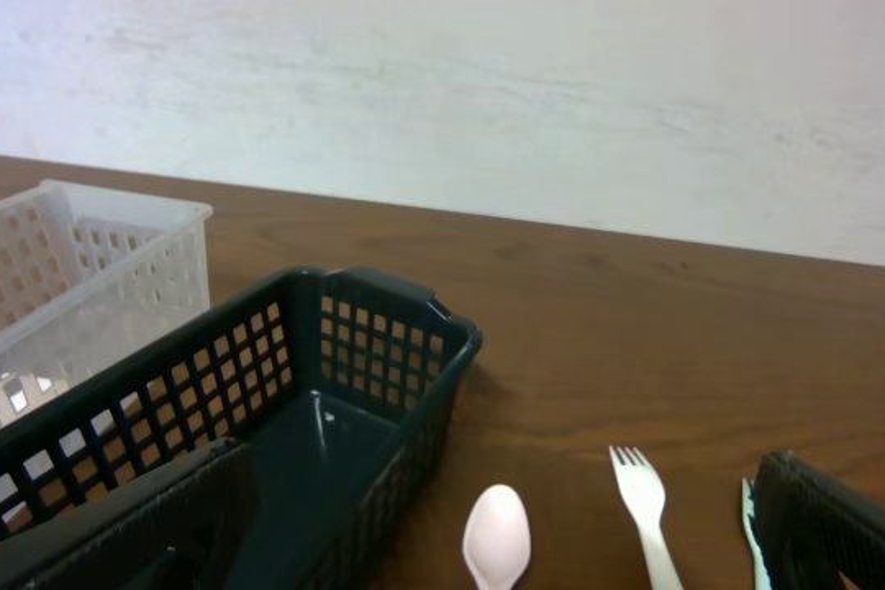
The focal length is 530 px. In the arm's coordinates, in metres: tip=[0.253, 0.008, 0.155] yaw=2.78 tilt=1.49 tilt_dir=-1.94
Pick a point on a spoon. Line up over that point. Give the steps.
Spoon: at (497, 536)
Where the gripper would land: below the picture
Error right in the picture ≈ 0.008 m
Error up in the picture ≈ 0.104 m
Picture right, in the arm's axes = (cos(yaw), sin(yaw)) = (cos(2.78), sin(2.78)) = (-0.935, 0.354)
Picture up, in the arm's axes = (-sin(yaw), cos(yaw)) = (-0.354, -0.935)
Move = error right × picture right + error up × picture up = 0.008 × (-0.935, 0.354) + 0.104 × (-0.354, -0.935) = (-0.044, -0.094) m
Goal = tip + move = (0.253, 0.008) + (-0.044, -0.094) = (0.209, -0.086) m
Length of the move = √((-0.044)² + (-0.094)²) = 0.104 m
Lined up already (within 0.02 m)? 0.104 ≥ 0.02, so no
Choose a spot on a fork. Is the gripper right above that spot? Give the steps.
Fork: at (644, 499)
Where the gripper would land: below the picture
Error right in the picture ≈ 0.090 m
Error up in the picture ≈ 0.137 m
Picture right, in the arm's axes = (cos(yaw), sin(yaw)) = (cos(2.78), sin(2.78)) = (-0.935, 0.354)
Picture up, in the arm's axes = (-sin(yaw), cos(yaw)) = (-0.354, -0.935)
Move = error right × picture right + error up × picture up = 0.090 × (-0.935, 0.354) + 0.137 × (-0.354, -0.935) = (-0.133, -0.096) m
Goal = tip + move = (0.253, 0.008) + (-0.133, -0.096) = (0.120, -0.088) m
Length of the move = √((-0.133)² + (-0.096)²) = 0.164 m
Lined up (within 0.02 m)? 0.164 ≥ 0.02, so no
